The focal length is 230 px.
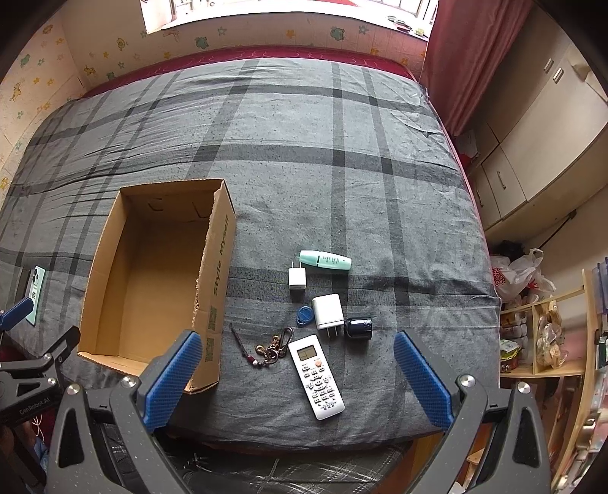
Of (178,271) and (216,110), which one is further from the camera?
(216,110)

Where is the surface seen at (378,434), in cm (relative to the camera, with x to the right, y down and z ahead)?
(13.5, 29.2, 30.7)

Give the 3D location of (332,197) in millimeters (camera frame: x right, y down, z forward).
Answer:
(66, -133, 457)

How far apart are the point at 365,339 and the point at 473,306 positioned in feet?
0.811

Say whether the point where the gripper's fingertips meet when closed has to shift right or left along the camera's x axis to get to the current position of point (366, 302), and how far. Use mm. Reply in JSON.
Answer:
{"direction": "right", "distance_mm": 112}

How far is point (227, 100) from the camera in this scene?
21.97 inches

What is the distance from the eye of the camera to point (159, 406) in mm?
70

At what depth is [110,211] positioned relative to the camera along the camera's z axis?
306 mm

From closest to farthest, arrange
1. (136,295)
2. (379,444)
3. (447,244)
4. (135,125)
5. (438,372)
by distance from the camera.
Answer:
(438,372) → (379,444) → (136,295) → (447,244) → (135,125)

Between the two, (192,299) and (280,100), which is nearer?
(192,299)

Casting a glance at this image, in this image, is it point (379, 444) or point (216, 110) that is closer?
point (379, 444)

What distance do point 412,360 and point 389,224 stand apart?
0.386 meters

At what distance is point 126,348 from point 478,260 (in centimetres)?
74.8

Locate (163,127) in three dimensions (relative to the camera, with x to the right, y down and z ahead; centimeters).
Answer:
(-40.6, -40.6, 52.4)

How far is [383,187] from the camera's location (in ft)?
1.555

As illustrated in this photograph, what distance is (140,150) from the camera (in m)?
0.499

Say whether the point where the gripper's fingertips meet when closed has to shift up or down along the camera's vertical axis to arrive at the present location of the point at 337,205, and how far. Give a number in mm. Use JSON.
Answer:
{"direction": "up", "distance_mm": 153}

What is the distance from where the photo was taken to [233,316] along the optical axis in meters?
0.369

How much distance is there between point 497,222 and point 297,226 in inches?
44.31

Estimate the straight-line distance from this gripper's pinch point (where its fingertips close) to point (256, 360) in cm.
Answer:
25.9

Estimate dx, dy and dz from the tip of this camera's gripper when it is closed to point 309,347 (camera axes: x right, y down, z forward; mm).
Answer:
(14, 94, 224)

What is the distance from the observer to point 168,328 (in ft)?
1.161

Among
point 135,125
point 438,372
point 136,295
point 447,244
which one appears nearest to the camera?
point 438,372

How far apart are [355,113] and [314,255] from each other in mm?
469

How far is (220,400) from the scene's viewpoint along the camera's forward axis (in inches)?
12.51

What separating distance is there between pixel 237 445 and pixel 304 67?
106.3 centimetres

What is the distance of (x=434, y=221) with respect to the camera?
0.449 metres
